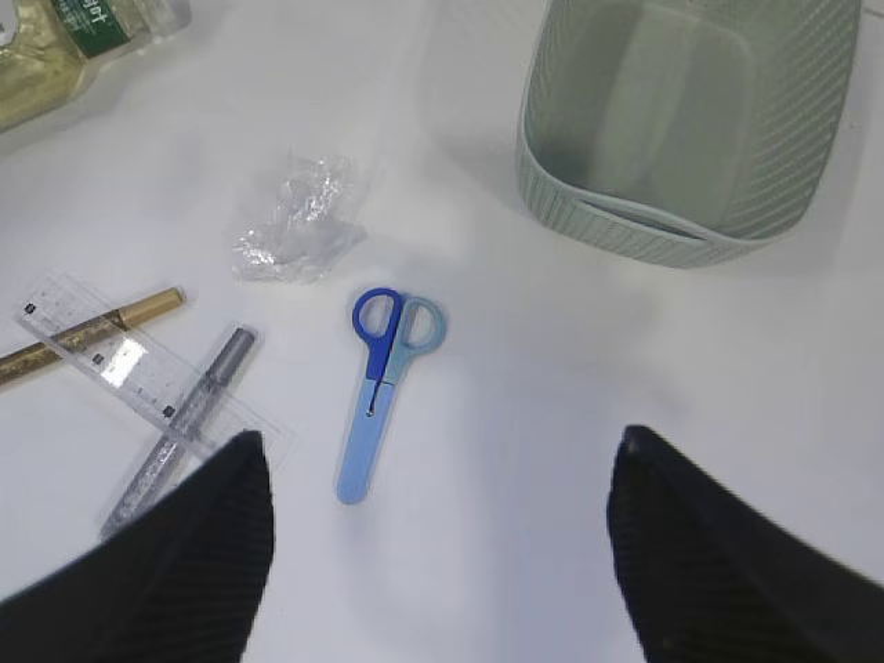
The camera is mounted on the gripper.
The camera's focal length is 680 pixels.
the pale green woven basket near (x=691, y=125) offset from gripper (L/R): right 0.169 meters
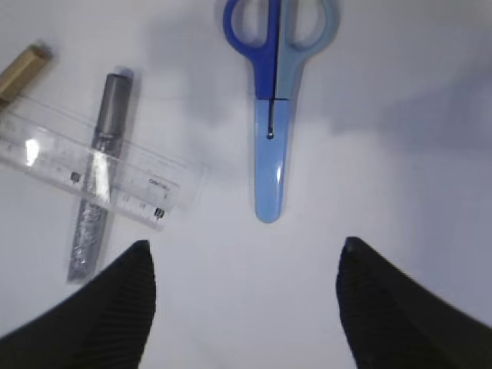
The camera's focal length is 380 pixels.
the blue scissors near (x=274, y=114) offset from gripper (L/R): right 0.017 meters
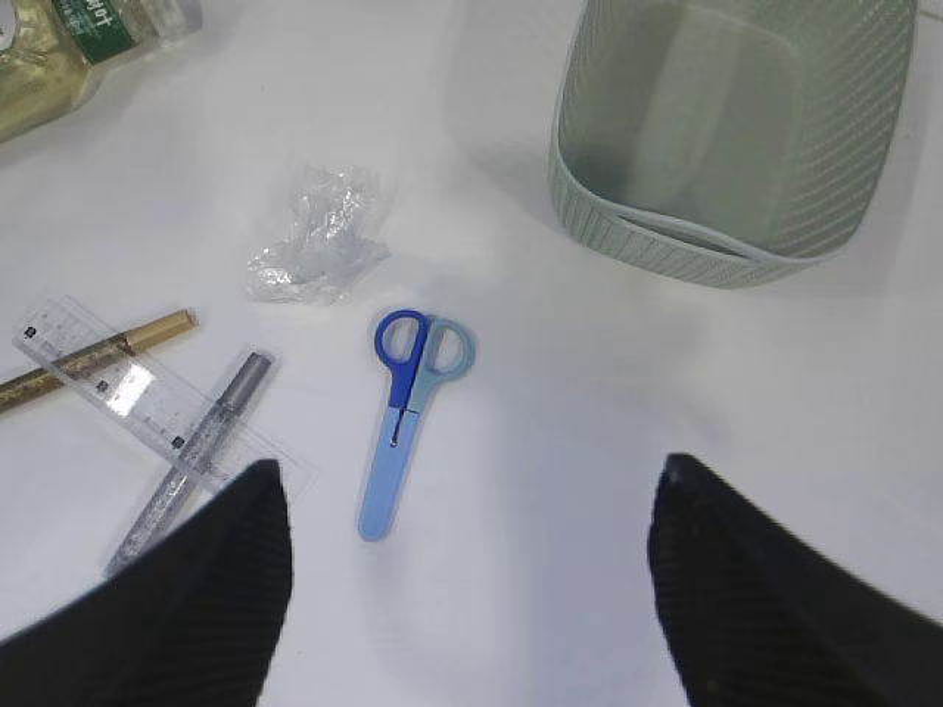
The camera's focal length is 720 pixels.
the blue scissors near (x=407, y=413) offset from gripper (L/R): left 0.028 meters
